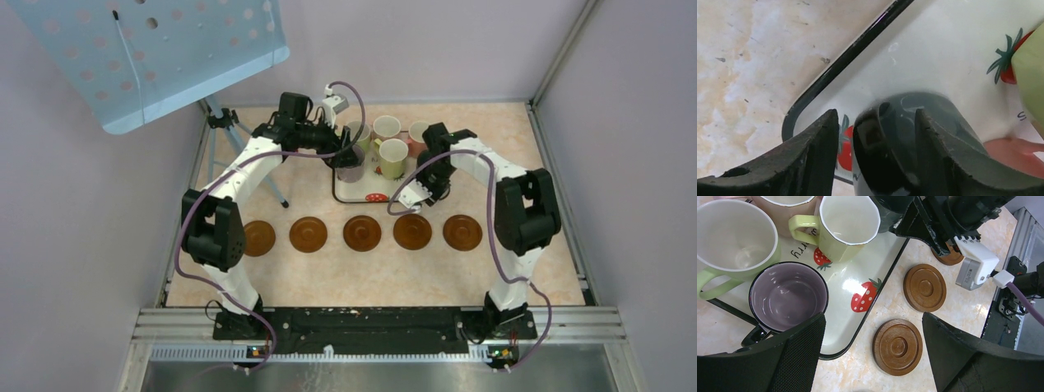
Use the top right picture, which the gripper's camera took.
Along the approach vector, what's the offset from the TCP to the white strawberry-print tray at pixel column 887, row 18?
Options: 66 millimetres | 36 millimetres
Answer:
36 millimetres
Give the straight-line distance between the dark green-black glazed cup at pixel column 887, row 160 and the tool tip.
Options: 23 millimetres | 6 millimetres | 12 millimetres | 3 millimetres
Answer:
23 millimetres
